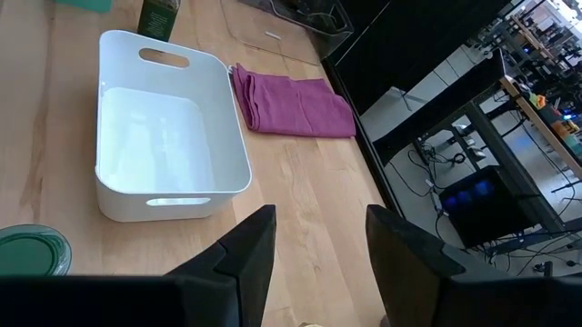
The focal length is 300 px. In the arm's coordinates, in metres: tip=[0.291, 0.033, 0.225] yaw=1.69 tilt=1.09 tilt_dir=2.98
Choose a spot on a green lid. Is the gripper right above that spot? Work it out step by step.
Green lid: at (35, 250)
Going straight down, the gripper lands at: (184, 321)
Error right in the image ≈ -0.109 m
Error up in the image ≈ 0.010 m
Image right, in the arm's axes = (cos(yaw), sin(yaw)) = (cos(1.69), sin(1.69)) = (-0.119, 0.993)
Image up, in the arm's axes = (-sin(yaw), cos(yaw)) = (-0.993, -0.119)
Move = error right * image right + error up * image up = -0.109 * (-0.119, 0.993) + 0.010 * (-0.993, -0.119) = (0.003, -0.109) m
Target = tip + move = (0.291, 0.033) + (0.003, -0.109) = (0.294, -0.076) m
Length of the move = sqrt(0.003^2 + (-0.109)^2) = 0.109 m
Lined up (within 0.02 m)? 0.109 >= 0.02, so no
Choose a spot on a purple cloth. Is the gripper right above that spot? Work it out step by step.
Purple cloth: at (289, 107)
Going straight down, the gripper lands at: (184, 321)
Error right in the image ≈ 0.102 m
Error up in the image ≈ 0.342 m
Image right, in the arm's axes = (cos(yaw), sin(yaw)) = (cos(1.69), sin(1.69)) = (-0.119, 0.993)
Image up, in the arm's axes = (-sin(yaw), cos(yaw)) = (-0.993, -0.119)
Move = error right * image right + error up * image up = 0.102 * (-0.119, 0.993) + 0.342 * (-0.993, -0.119) = (-0.352, 0.061) m
Target = tip + move = (0.291, 0.033) + (-0.352, 0.061) = (-0.061, 0.094) m
Length of the move = sqrt((-0.352)^2 + 0.061^2) = 0.357 m
Lined up (within 0.02 m)? 0.357 >= 0.02, so no
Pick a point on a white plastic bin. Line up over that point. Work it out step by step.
White plastic bin: at (173, 167)
Going straight down, the gripper lands at: (184, 321)
Error right in the image ≈ -0.050 m
Error up in the image ≈ 0.160 m
Image right, in the arm's axes = (cos(yaw), sin(yaw)) = (cos(1.69), sin(1.69)) = (-0.119, 0.993)
Image up, in the arm's axes = (-sin(yaw), cos(yaw)) = (-0.993, -0.119)
Move = error right * image right + error up * image up = -0.050 * (-0.119, 0.993) + 0.160 * (-0.993, -0.119) = (-0.153, -0.069) m
Target = tip + move = (0.291, 0.033) + (-0.153, -0.069) = (0.138, -0.036) m
Length of the move = sqrt((-0.153)^2 + (-0.069)^2) = 0.168 m
Lined up already (within 0.02 m)? 0.168 >= 0.02, so no
